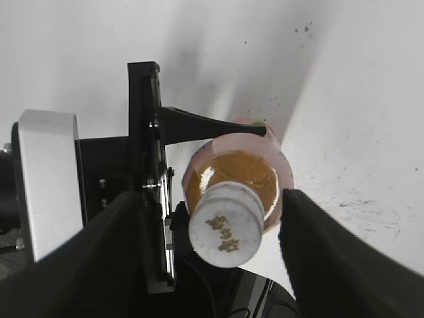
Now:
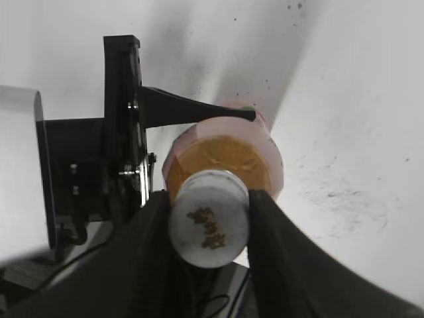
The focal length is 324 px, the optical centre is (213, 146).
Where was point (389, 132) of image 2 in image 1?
[396, 143]
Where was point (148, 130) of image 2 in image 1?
[167, 146]
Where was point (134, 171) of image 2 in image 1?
[156, 185]
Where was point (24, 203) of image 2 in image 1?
[63, 212]
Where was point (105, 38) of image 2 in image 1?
[128, 64]
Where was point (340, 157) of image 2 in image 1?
[349, 168]
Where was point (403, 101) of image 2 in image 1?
[408, 113]
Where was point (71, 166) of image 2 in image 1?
[100, 181]
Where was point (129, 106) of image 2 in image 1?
[150, 125]
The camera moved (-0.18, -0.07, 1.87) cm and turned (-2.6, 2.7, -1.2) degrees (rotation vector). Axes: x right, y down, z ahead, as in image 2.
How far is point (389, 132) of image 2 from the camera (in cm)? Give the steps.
Same point in image 1: (396, 143)
Lens distortion: small
With the camera's turn undone = (396, 143) rotated by (2.6, -2.7, 1.2) degrees = (377, 132)
Disparity in x = 377 − 389 = -12 px
Pixels from centre = 377 − 213 = 164 px
Depth = (focal length × move right − pixels from centre × move ahead) / disparity = (324 × (-0.18) − 164 × 1.87) / (-12) = (-58.32 − 306.68) / (-12) = -365 / (-12) = 30.4 cm
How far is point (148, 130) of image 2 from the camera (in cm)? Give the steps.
Same point in image 1: (167, 146)
Lens distortion: small
With the camera's turn undone = (167, 146) rotated by (2.6, -2.7, 1.2) degrees = (151, 130)
Disparity in x = 151 − 148 = 3 px, too small to triangulate
Depth by eye ≈ 33.7 cm
